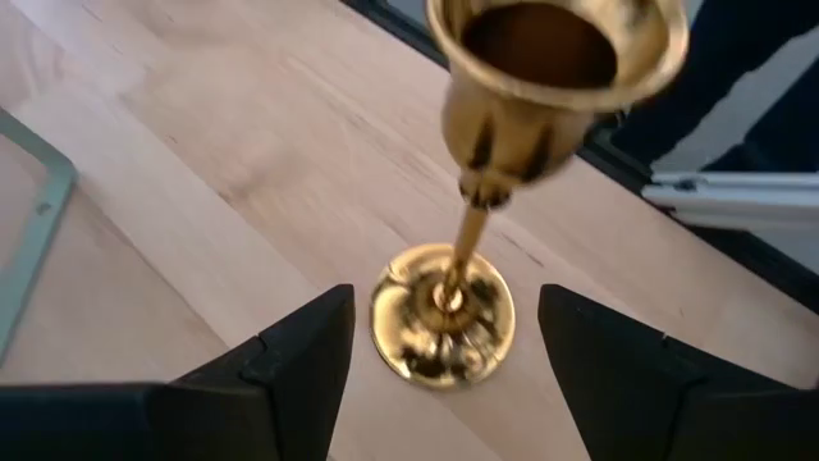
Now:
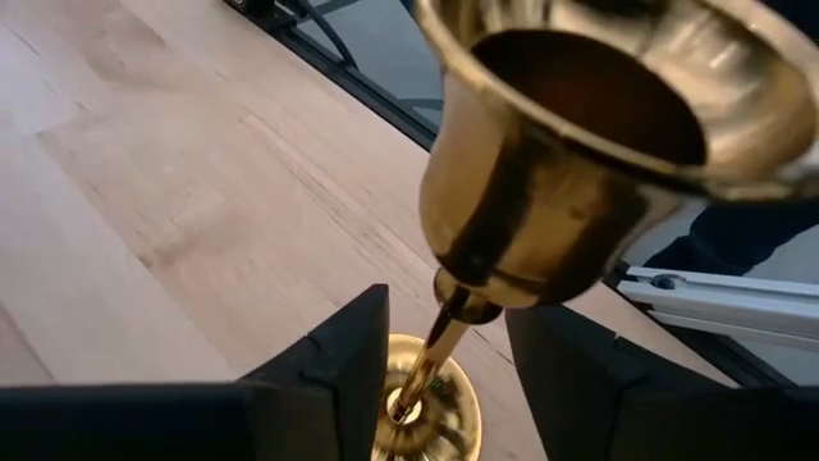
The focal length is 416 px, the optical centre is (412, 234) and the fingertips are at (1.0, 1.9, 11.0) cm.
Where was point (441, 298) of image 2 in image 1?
[466, 195]
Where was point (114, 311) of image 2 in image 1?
[209, 239]
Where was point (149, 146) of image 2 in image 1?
[209, 97]
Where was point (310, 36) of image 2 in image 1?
out of view
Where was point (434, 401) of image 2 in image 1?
[474, 297]
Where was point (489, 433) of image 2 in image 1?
[520, 323]
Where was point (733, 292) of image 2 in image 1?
[752, 189]
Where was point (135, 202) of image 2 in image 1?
[207, 148]
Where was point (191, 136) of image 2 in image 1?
[243, 84]
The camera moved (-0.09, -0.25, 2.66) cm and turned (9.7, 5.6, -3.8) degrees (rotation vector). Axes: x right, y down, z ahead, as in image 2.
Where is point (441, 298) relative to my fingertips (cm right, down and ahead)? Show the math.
Same point in image 1: (466, 195)
Lens distortion: small
Corrected for the turn = (466, 195) rotated by (-9.7, -5.6, 3.8) degrees = (425, 268)
Disparity in y = 268 − 298 = -30 px
Pixels from centre = 268 − 234 = 34 px
Depth = (focal length × move down − pixels from centre × move ahead) ÷ disparity = (416 × (-0.25) − 34 × 2.66) ÷ (-30) = (-104 − 90.44) ÷ (-30) = -194.44 ÷ (-30) = 6.5 cm
Right of the camera = (x − centre x) × depth ÷ focal length = (441 − 412) × 6.5 ÷ 416 = 0.5 cm
Down from the camera = (y − centre y) × depth ÷ focal length = (298 − 234) × 6.5 ÷ 416 = 1.0 cm
From the fingertips = (right, down, depth) − fingertips = (0.5, 1.0, 6.5) − (1.0, 1.9, 11.0) = (-0.5, -0.9, -4.5) cm
Between the fingers? no
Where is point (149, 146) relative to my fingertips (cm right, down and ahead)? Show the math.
Same point in image 1: (209, 97)
Lens distortion: small, but there's too little parallax to triangulate reliably
Estimated depth ≈ 22.0 cm
Right of the camera ≈ -14.1 cm
Down from the camera ≈ -4.7 cm
From the fingertips = (right, down, depth) − fingertips = (-14.1, -4.7, 22.0) − (1.0, 1.9, 11.0) = (-15.1, -6.6, 11.0) cm
Between the fingers? no
